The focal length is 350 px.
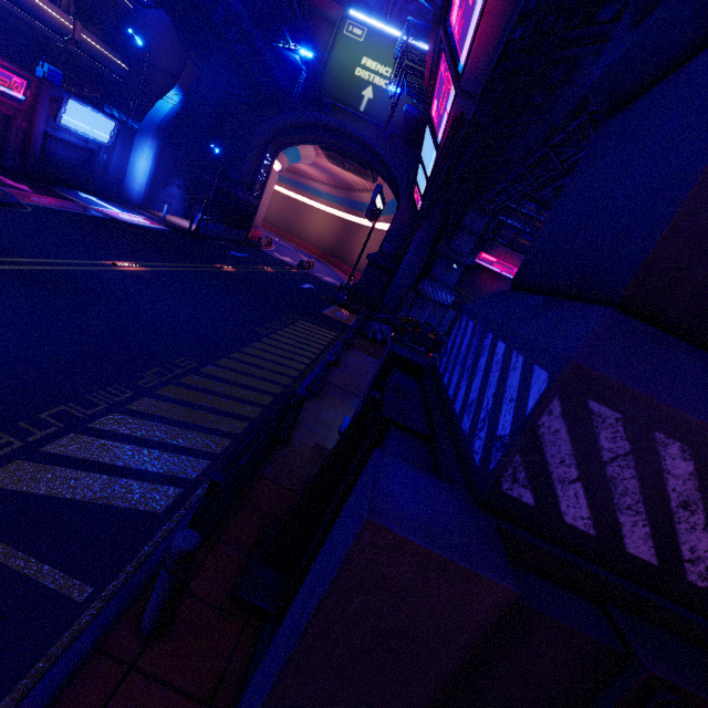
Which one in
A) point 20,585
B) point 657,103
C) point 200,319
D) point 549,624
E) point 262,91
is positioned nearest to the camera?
point 549,624

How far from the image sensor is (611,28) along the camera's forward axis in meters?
8.14

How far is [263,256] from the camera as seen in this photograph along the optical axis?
3180cm

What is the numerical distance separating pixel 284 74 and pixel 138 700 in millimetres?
31614

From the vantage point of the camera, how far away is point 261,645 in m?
3.30

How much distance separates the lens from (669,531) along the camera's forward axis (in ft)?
6.28

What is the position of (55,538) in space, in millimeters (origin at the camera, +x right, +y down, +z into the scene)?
(-3076, 1900, 3652)

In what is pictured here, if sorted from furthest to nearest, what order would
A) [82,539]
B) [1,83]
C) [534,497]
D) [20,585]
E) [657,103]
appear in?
[1,83] > [82,539] > [20,585] > [657,103] > [534,497]

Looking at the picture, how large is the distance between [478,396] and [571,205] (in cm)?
219

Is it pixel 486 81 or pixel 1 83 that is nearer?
pixel 486 81

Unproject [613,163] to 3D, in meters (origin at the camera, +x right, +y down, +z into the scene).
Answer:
(2.15, -1.58, 2.94)

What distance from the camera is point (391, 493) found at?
175 cm

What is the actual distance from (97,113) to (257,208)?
15.1m

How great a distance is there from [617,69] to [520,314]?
2655 mm

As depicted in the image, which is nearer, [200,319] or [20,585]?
[20,585]

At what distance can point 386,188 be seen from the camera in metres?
37.2

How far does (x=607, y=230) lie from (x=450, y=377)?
1.82 metres

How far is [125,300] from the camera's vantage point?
9.86 metres

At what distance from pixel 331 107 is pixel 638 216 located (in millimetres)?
31145

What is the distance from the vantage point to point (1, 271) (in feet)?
27.2

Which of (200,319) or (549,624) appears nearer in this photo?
(549,624)

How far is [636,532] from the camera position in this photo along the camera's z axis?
1.94m

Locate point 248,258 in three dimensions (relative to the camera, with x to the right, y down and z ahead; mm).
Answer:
(-7946, -7197, 26625)
